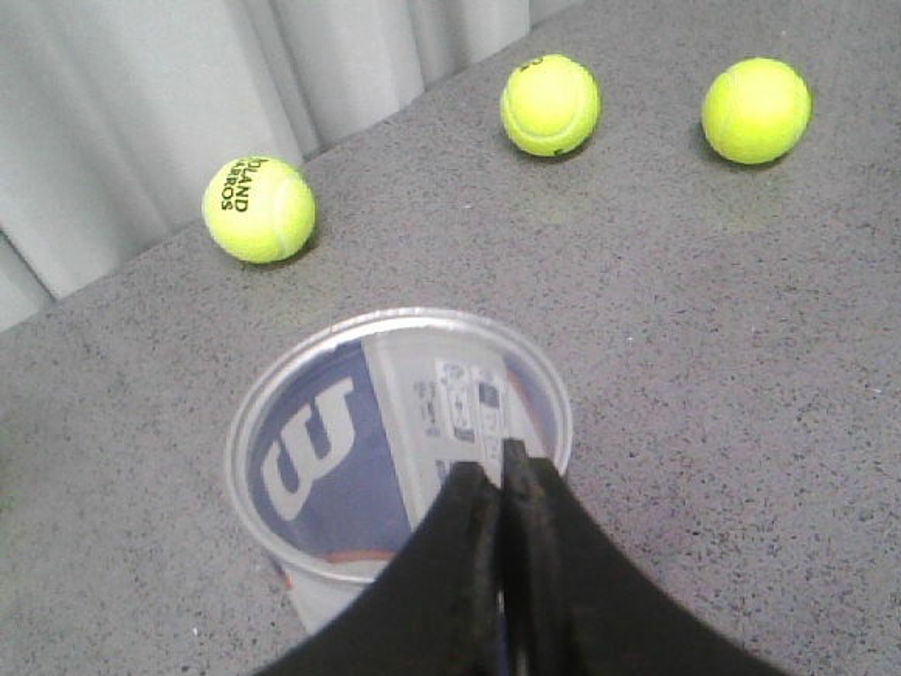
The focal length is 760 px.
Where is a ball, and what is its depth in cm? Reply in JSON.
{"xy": [756, 104], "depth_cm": 48.2}
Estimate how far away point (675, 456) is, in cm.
39.2
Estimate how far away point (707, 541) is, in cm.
36.2
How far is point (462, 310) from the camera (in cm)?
47.2
